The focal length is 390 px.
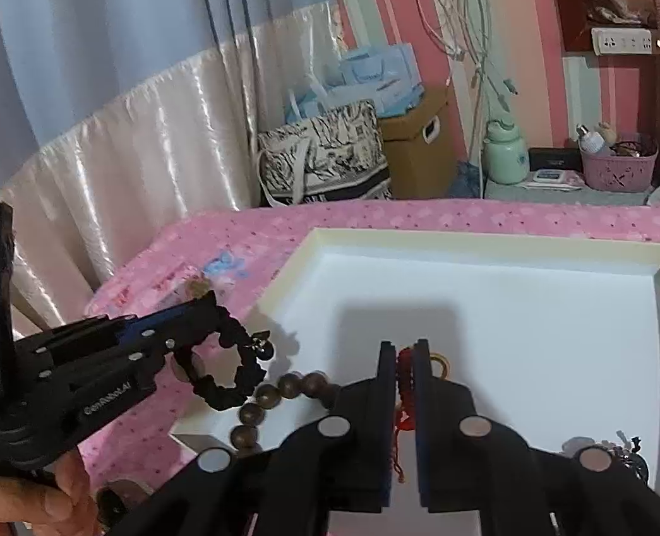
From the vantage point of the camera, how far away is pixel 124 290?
0.499 m

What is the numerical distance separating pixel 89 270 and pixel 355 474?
0.630 m

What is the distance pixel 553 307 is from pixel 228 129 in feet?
1.807

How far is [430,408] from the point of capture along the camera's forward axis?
8.6 cm

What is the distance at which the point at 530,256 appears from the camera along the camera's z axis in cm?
27.5

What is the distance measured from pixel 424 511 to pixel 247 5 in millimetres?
793

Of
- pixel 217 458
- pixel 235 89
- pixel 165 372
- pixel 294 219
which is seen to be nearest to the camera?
pixel 217 458

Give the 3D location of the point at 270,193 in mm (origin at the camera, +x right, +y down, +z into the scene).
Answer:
(-122, -147, 768)

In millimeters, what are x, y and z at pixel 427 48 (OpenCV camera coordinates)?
(225, -551, 843)

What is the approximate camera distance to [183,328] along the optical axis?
0.663 ft

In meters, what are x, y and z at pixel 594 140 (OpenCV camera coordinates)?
(0.586, -0.290, 0.695)

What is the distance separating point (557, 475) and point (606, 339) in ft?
0.673

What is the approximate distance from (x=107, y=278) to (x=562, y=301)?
2.093 ft

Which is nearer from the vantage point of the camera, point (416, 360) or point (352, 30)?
point (416, 360)

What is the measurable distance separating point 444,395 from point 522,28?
36.13 inches

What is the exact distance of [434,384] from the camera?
9.5 cm

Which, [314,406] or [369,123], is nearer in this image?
[314,406]

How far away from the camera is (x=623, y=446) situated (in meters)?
0.156

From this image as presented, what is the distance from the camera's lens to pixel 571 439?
0.580 feet

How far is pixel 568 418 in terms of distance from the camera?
0.187 meters

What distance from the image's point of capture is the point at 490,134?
0.843 m

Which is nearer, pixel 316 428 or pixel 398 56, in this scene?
pixel 316 428

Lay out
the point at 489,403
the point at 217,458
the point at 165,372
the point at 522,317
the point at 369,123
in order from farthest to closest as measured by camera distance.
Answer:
the point at 369,123
the point at 165,372
the point at 522,317
the point at 489,403
the point at 217,458
